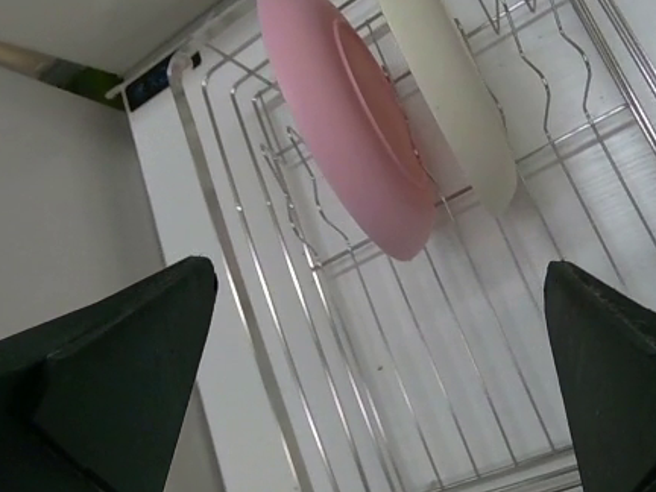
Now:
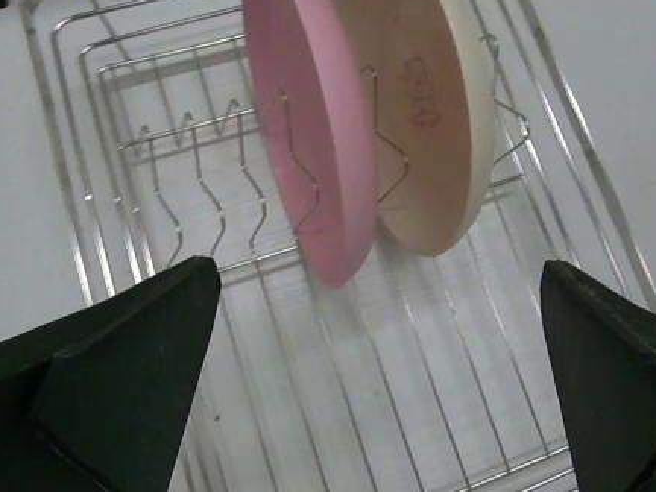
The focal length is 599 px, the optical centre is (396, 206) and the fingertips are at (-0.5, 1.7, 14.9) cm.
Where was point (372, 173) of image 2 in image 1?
[378, 165]
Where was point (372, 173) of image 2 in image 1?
[378, 165]
